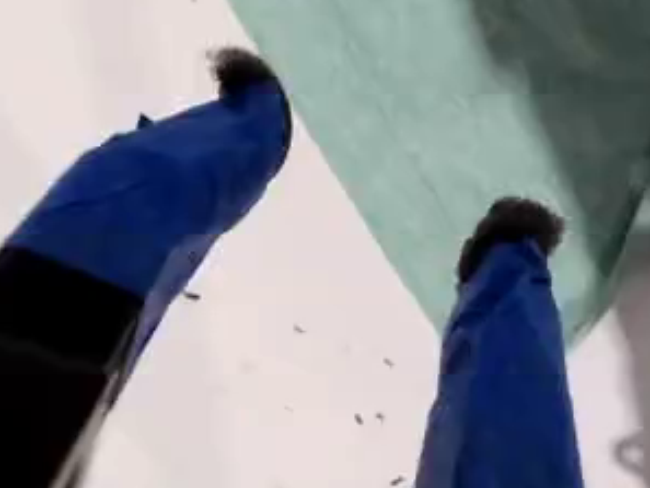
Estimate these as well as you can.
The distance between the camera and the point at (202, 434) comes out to 15 inches.
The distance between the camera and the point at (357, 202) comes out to 13 inches.
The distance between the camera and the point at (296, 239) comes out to 14 inches.
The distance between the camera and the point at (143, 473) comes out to 16 inches.
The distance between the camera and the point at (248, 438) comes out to 15 inches.
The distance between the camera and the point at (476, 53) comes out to 12 inches.
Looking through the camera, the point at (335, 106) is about 13 inches away.
